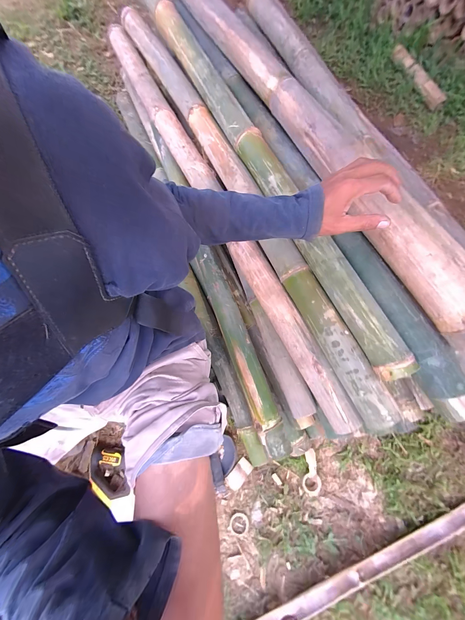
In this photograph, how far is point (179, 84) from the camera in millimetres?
717

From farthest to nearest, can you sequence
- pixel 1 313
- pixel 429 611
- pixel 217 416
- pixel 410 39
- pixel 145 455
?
pixel 410 39 → pixel 429 611 → pixel 217 416 → pixel 145 455 → pixel 1 313

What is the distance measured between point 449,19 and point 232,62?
105.5 cm

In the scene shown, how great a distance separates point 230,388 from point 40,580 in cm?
45.0

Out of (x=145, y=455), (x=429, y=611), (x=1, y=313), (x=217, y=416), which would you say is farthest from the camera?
(x=429, y=611)

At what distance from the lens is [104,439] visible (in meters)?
0.677

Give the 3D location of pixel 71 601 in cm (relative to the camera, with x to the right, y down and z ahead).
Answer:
(-14.7, 26.6, 21.2)

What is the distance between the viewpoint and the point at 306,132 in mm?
532

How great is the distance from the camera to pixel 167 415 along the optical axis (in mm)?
355

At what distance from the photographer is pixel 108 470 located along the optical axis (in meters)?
0.646

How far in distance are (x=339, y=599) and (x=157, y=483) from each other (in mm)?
647

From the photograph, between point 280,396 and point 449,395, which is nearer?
point 449,395

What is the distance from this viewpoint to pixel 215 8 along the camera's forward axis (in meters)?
0.686

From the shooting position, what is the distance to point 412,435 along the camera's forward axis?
67.9 cm

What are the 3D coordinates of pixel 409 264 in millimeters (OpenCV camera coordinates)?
(336, -87, 440)

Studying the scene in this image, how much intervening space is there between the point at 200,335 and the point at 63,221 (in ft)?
1.251

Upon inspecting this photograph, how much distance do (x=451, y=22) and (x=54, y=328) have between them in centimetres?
178.5

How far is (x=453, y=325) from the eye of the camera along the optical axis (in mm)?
410

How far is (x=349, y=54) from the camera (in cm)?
110.2

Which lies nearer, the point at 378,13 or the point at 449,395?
the point at 449,395

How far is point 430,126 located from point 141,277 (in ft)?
4.723

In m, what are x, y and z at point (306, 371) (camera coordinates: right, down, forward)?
(0.166, 0.137, 0.516)

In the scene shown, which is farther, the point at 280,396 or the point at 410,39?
the point at 410,39
